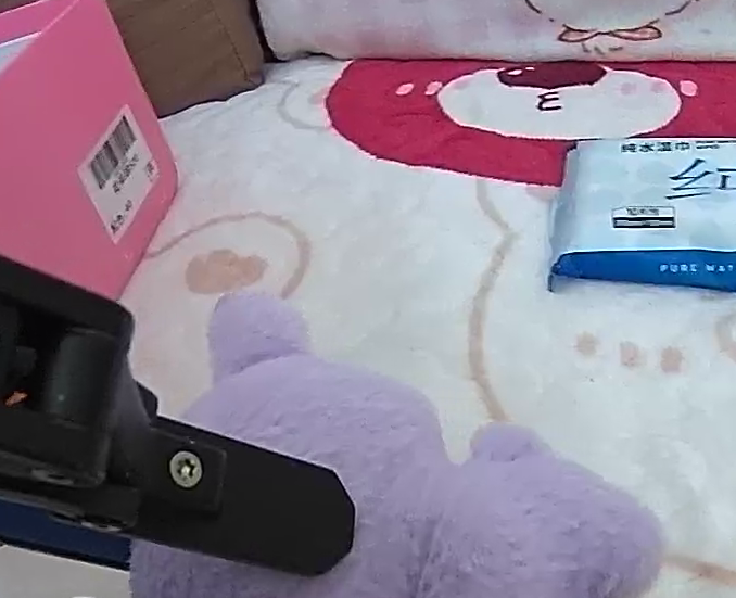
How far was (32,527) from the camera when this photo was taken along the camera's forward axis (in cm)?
14.2

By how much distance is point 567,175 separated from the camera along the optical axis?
0.307 meters

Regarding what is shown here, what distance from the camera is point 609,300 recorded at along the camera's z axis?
0.854 ft

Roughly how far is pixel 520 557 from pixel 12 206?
21.6 cm

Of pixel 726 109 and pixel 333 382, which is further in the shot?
pixel 726 109

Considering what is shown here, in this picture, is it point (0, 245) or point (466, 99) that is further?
point (466, 99)

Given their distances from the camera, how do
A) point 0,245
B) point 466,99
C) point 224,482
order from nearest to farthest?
1. point 224,482
2. point 0,245
3. point 466,99

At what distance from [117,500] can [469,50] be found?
358 millimetres

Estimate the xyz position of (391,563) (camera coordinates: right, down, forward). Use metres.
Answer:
(0.004, 0.042, 0.123)

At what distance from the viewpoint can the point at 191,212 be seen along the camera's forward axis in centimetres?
35.8

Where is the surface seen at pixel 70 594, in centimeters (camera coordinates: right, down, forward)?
(-8.8, 8.5, 21.5)

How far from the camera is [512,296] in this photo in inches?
10.65

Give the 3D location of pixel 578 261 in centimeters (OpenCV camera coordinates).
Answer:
(7.0, -1.4, 26.4)

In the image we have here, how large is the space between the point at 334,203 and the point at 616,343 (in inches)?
5.47

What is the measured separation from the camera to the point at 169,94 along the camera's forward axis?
0.440 metres

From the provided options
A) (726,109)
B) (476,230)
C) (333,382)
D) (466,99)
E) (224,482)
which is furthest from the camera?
(466,99)

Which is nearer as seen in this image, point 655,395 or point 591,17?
point 655,395

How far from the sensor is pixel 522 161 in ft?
1.086

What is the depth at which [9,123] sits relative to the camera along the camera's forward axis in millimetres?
257

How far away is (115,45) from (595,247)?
0.210 meters

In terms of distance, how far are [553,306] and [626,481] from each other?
0.074 m

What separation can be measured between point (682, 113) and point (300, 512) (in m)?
0.288

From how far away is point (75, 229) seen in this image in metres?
0.294
